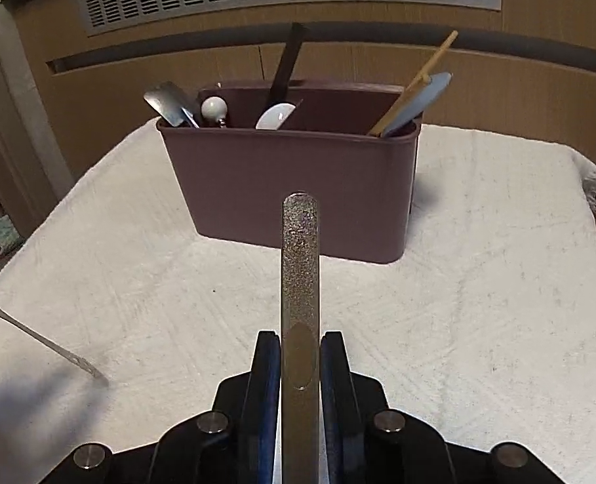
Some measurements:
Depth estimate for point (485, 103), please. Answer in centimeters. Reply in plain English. From the viewpoint of this photo, point (485, 103) is 41.6 centimeters away.
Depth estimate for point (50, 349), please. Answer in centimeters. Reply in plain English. From the viewpoint of this photo, point (50, 349) is 26.4 centimeters away.
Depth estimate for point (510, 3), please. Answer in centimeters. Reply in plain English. From the viewpoint of this photo, point (510, 3) is 32.8 centimeters away.
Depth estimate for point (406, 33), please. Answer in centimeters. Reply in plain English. From the viewpoint of this photo, point (406, 33) is 40.5 centimeters away.
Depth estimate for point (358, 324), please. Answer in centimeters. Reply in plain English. From the viewpoint of this photo, point (358, 324) is 25.9 centimeters away.
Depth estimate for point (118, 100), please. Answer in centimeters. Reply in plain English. From the viewpoint of this photo, point (118, 100) is 60.3 centimeters away.
